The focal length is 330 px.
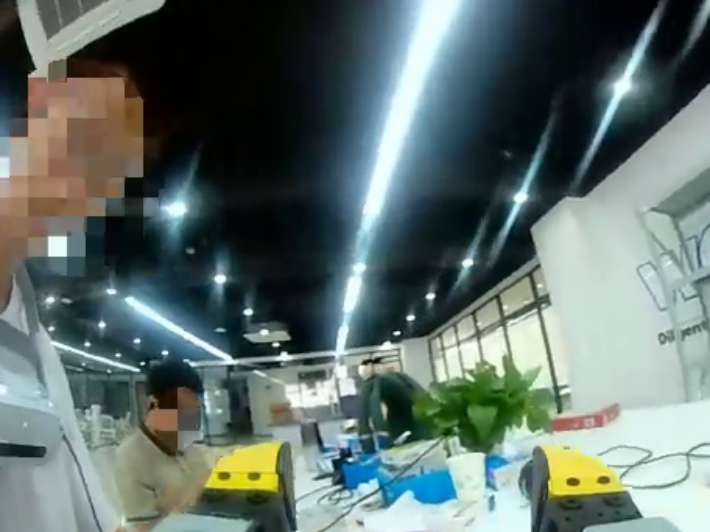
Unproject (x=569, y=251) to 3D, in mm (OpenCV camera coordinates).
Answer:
(2120, -185, 2813)

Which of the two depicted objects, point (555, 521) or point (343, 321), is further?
point (343, 321)

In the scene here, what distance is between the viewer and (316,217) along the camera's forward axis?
10.637ft

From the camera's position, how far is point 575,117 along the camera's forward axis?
2.02 meters

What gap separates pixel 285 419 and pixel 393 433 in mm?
4163

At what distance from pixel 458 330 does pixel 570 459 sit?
18.833 ft

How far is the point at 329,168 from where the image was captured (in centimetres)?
267.9

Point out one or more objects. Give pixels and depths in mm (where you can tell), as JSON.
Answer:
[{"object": "seated person", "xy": [159, 461]}, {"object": "plant", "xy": [477, 403], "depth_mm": 701}]

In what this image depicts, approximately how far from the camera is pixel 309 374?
16.934 feet

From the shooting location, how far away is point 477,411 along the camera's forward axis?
667 mm

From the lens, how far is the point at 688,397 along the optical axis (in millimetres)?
1071

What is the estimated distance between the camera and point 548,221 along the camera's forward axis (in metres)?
3.13

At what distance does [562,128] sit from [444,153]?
3.401ft

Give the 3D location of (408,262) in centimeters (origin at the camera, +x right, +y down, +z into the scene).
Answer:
(63.6, -4.7, 389.6)

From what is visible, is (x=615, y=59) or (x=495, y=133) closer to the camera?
(x=615, y=59)

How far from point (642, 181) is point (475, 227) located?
192.8 centimetres

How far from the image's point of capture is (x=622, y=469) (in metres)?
0.38
